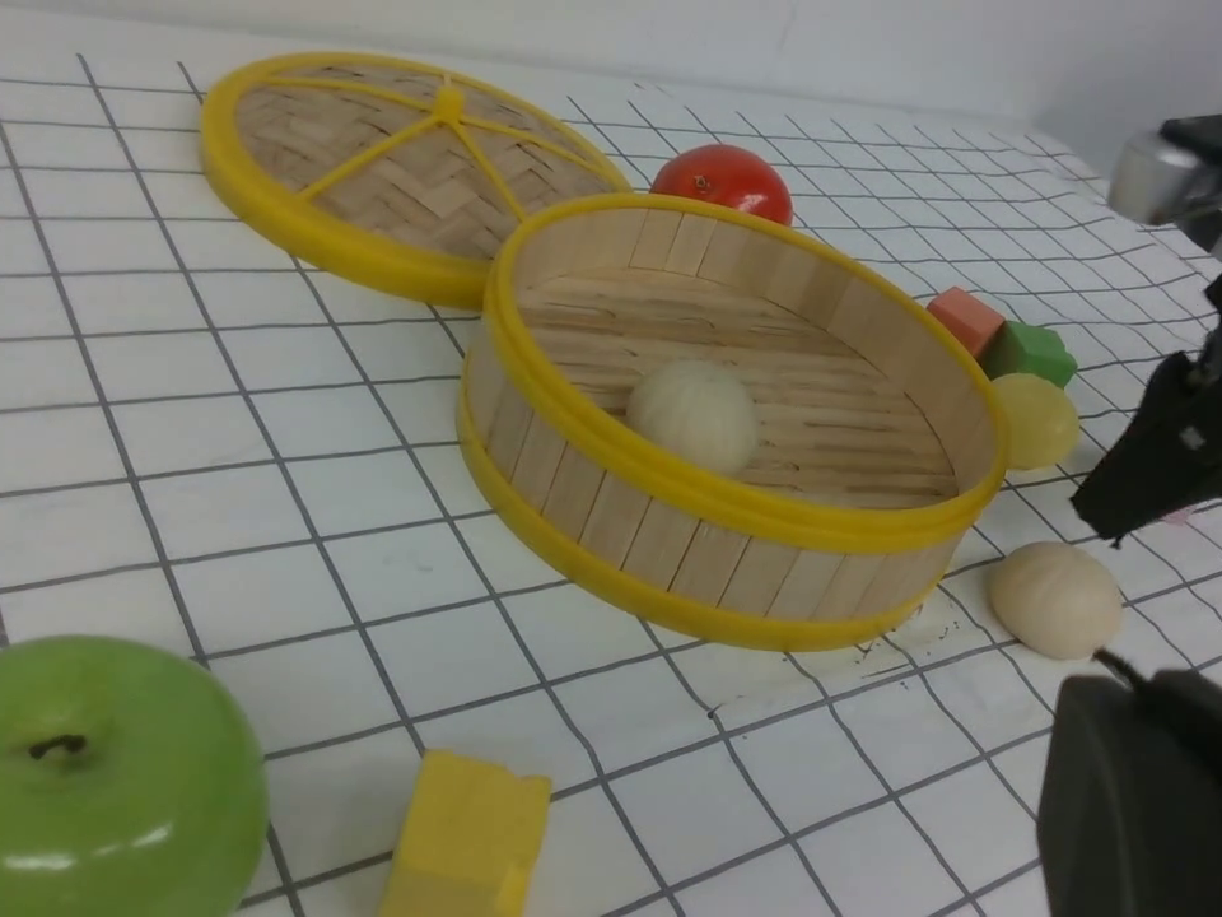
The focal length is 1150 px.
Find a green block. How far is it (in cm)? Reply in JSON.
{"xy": [1030, 354], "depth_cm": 59.7}
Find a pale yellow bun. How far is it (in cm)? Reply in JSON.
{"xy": [1036, 420], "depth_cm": 57.1}
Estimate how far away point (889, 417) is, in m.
0.518
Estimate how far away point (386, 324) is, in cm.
48.7
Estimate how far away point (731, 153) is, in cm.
56.4
